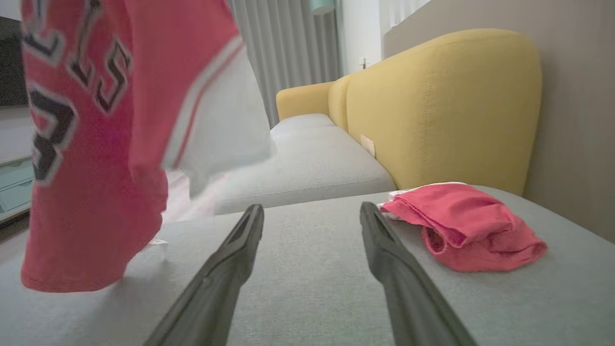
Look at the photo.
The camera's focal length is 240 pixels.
Does the camera see the spot at (221, 224) from a shorter distance than the spot at (552, 53)?
Yes
Estimate the camera's range to the yellow sofa at pixel (435, 104). [mm]
552
How far does the spot at (117, 294) lie from the point of view of this shot? [mm]
284
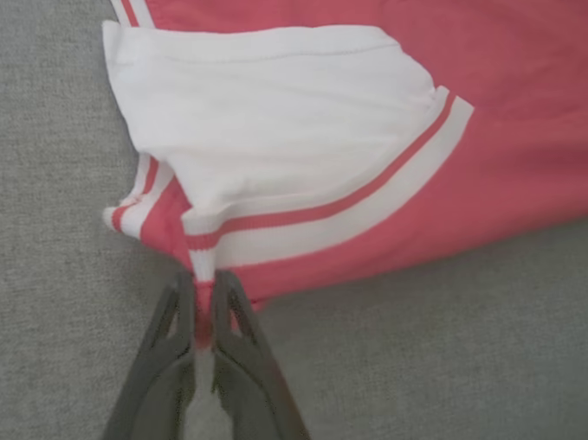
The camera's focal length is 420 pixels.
Does the camera see the spot at (205, 412) from a shorter distance than the spot at (239, 135)?
Yes
Estimate the camera's range to the garment at pixel (255, 108). [mm]
166
How far does the spot at (202, 136) lie from the point of view of this shot? [mm]
149
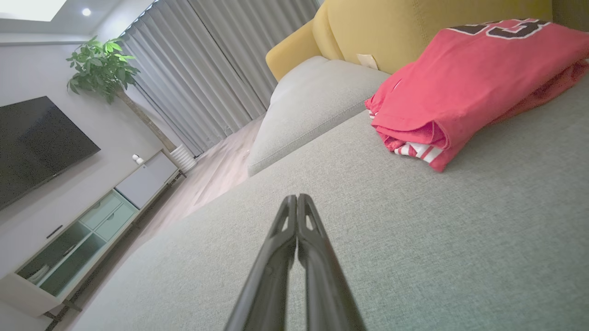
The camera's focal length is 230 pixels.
Does the camera see the potted plant at pixel (101, 69) from a shorter distance than the low cabinet at pixel (92, 221)?
No
Estimate the camera's range to the spot at (273, 58). [mm]
2656
How far does the spot at (167, 146) lie from the point of view of this shot? [mm]
3409
